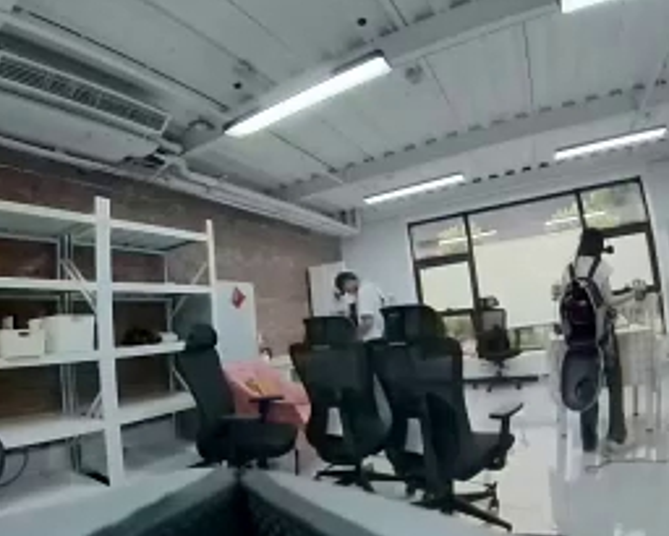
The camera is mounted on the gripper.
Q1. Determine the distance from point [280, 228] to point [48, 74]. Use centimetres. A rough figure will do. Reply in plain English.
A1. 356 cm

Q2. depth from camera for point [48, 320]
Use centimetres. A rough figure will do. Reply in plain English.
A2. The depth is 183 cm.

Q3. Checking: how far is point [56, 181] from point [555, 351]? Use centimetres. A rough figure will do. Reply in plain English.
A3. approx 421 cm

